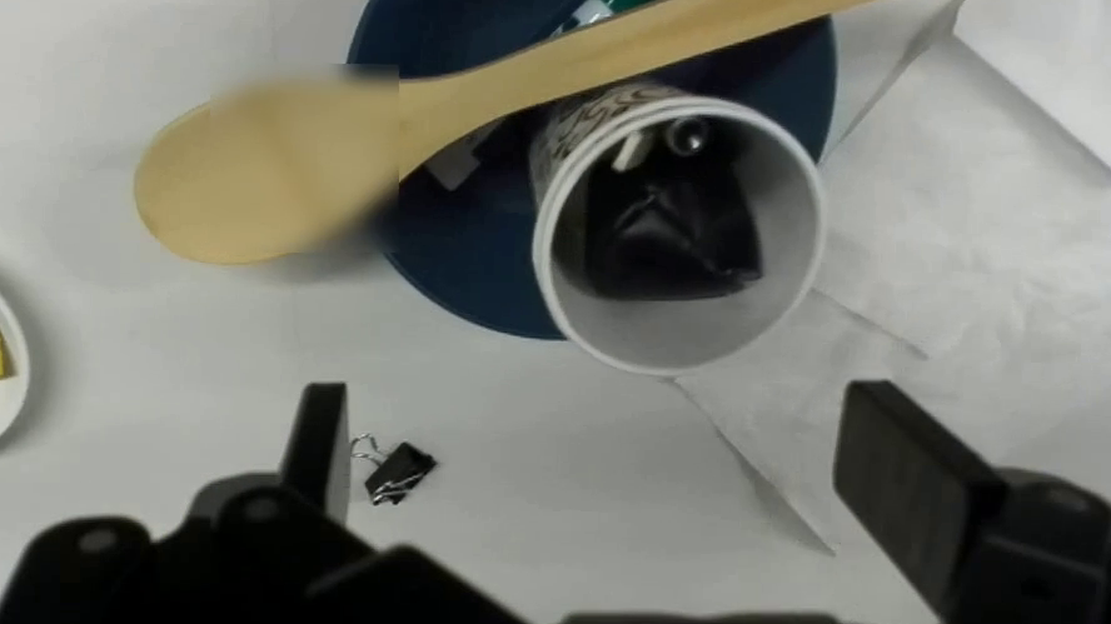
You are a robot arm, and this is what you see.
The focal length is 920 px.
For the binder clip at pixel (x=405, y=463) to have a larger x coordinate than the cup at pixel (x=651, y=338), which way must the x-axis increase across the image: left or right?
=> left
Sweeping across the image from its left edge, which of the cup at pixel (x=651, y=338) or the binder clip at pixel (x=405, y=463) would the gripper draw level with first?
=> the binder clip
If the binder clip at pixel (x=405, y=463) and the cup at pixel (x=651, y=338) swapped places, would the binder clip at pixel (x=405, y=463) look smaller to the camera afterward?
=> no
